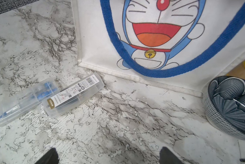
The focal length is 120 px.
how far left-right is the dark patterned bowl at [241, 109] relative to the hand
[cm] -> 26.2 centimeters right
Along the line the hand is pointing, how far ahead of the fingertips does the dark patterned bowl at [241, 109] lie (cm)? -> 12.7 centimeters
